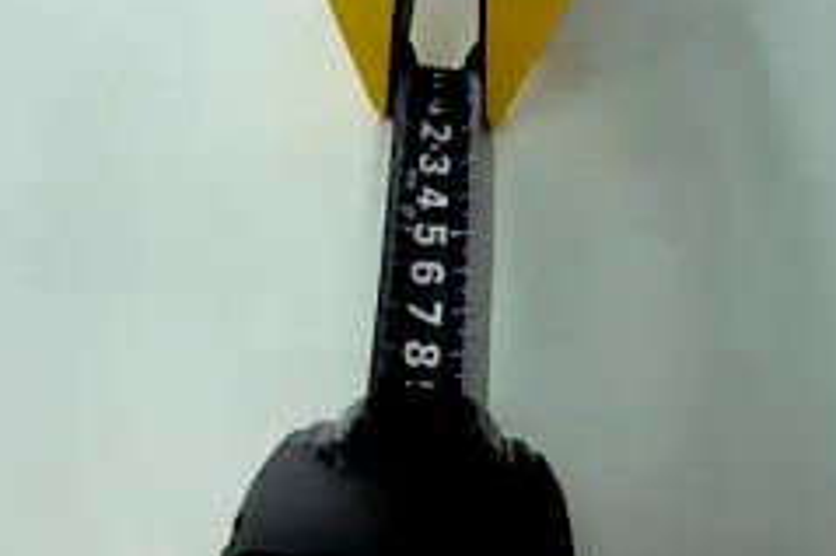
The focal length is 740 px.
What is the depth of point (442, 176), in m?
0.18
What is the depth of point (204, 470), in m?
0.15
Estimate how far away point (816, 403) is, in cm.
16.1
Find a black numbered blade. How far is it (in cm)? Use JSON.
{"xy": [428, 333], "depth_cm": 15.9}
